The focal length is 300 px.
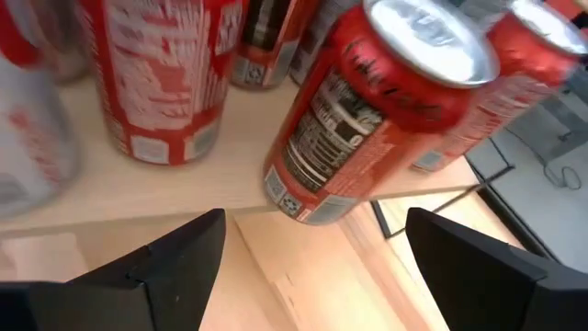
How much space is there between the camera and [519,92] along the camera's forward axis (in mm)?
174

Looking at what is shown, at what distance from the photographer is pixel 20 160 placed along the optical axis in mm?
114

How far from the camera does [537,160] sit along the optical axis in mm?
2270

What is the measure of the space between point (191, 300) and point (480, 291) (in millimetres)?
73

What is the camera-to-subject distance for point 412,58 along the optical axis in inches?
4.02

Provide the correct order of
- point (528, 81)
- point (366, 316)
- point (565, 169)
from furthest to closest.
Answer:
1. point (565, 169)
2. point (366, 316)
3. point (528, 81)

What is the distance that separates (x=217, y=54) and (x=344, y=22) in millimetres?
52

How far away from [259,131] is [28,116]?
0.422ft

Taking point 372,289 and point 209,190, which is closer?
point 209,190

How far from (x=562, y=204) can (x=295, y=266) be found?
257.1cm

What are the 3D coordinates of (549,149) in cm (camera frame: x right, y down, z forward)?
(206.5, -13.9, 235.8)

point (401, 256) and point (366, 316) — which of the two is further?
point (401, 256)

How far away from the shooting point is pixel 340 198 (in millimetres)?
159

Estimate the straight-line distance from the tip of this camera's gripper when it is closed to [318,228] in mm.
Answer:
256

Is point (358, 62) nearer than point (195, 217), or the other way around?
point (358, 62)

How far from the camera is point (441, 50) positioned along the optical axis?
110mm

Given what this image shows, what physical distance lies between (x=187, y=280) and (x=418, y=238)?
0.07 m

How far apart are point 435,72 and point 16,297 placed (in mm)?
117

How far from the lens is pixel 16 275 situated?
24.1 centimetres

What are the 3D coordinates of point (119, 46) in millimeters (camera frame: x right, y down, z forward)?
(-62, -43, 105)

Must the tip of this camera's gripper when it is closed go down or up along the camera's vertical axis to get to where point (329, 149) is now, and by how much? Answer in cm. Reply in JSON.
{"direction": "up", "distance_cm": 2.6}

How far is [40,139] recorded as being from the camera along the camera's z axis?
4.60 inches

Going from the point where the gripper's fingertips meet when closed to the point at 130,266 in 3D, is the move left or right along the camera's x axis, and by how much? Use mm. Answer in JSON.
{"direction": "left", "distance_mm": 45}

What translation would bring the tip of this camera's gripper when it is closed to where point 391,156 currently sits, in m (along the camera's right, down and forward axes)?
(0.034, -0.023, 0.023)

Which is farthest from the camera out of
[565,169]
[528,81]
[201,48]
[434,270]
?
[565,169]

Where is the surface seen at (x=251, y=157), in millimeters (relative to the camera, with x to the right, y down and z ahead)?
(-28, -6, 199)

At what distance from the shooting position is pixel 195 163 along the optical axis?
18.3 centimetres
